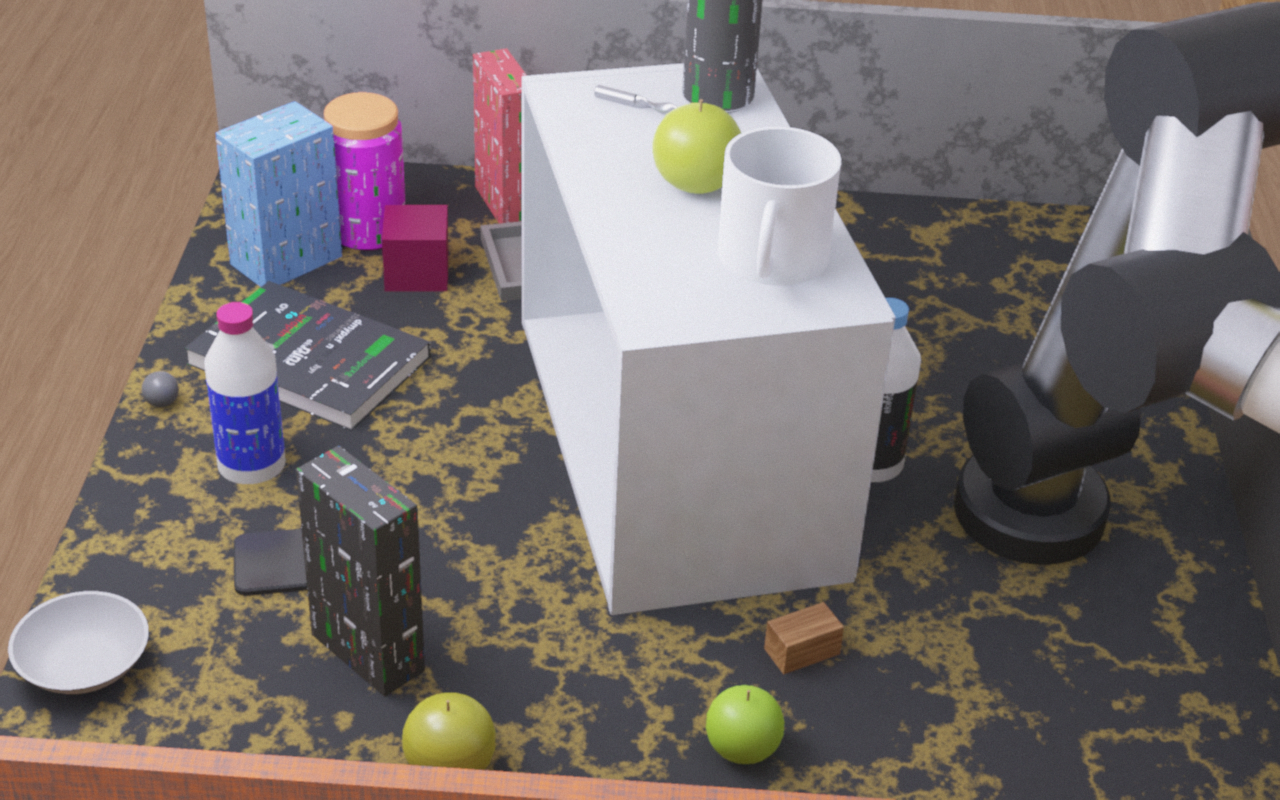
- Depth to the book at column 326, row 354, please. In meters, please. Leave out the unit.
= 1.86
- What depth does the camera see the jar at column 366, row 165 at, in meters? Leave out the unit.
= 1.97
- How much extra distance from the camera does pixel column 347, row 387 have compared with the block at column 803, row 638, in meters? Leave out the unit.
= 0.25
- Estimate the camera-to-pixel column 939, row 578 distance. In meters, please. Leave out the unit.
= 1.68
